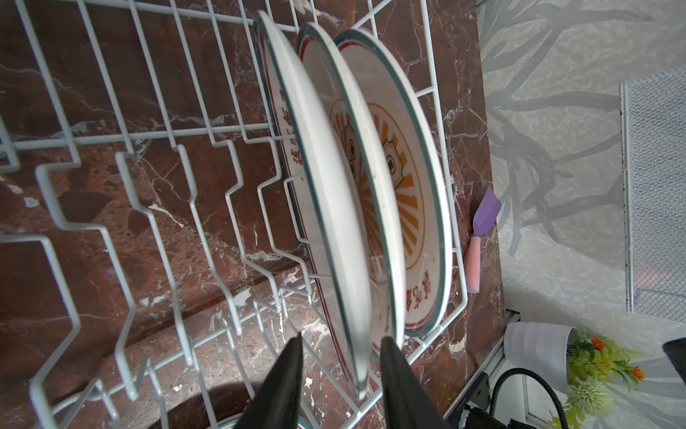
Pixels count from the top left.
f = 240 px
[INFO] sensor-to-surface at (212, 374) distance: 21.1 centimetres.
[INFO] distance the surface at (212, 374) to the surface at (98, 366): 7.7 centimetres.
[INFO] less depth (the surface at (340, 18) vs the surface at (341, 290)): The surface at (341, 290).
